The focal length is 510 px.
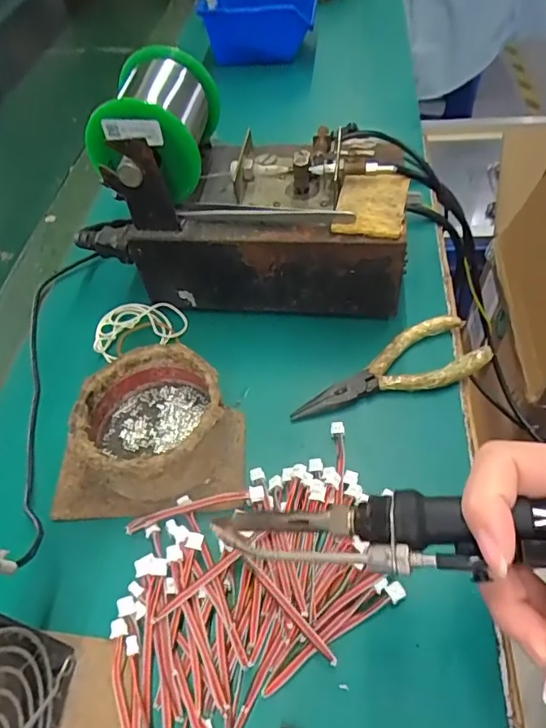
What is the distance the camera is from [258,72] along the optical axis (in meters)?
0.692

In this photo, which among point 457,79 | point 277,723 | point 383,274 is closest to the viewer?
point 277,723

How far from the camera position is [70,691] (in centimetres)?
23.8

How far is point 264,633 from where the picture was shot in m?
0.243

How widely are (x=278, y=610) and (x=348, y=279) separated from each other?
20.0 cm

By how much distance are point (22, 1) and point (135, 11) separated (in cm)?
40.7

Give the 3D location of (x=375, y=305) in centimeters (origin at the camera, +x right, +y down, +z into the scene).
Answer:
(7.1, -4.1, 35.4)

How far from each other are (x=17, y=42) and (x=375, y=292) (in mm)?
1271

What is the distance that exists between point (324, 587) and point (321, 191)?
24.0 centimetres

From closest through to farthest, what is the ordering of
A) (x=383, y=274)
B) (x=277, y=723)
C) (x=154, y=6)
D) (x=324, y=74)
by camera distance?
(x=277, y=723)
(x=383, y=274)
(x=324, y=74)
(x=154, y=6)

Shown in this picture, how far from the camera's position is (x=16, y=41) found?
118.1 cm

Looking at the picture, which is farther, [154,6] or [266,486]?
[154,6]

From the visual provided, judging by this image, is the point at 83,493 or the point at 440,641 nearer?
the point at 440,641

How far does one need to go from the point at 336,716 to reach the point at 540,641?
10.7 cm

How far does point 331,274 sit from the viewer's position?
33.3 cm

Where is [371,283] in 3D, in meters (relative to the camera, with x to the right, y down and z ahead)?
(0.065, -0.052, 0.336)

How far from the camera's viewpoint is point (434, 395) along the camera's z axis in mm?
325

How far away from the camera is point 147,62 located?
34.1 centimetres

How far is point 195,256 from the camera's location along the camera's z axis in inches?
13.24

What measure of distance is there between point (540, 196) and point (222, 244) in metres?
0.611

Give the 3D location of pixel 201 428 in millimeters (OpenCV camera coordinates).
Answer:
(-38, 34, 271)

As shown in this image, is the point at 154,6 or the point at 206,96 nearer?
the point at 206,96

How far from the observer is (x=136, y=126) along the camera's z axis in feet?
0.975
